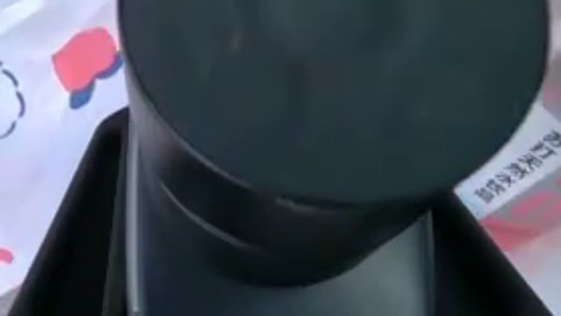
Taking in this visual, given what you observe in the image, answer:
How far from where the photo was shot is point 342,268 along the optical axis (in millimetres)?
76

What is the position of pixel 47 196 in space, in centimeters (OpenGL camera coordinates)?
(-7.6, -1.2, -20.3)

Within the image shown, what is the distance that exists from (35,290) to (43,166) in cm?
12.6

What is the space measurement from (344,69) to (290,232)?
15 mm

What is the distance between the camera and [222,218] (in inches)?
2.38

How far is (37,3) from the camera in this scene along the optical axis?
173mm

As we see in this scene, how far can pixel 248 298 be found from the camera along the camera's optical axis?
0.260ft

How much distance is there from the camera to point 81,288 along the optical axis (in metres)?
0.085

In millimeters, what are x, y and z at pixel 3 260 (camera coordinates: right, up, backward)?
(-90, -33, -201)

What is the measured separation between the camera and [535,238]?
0.195m

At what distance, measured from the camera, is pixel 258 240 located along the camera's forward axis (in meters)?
0.062

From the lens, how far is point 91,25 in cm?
19.0

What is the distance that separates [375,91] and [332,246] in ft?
0.053

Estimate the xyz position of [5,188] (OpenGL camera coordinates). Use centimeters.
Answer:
(-8.6, -0.9, -19.3)

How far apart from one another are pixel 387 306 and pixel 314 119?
3.7 cm

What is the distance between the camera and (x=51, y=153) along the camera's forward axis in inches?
7.84
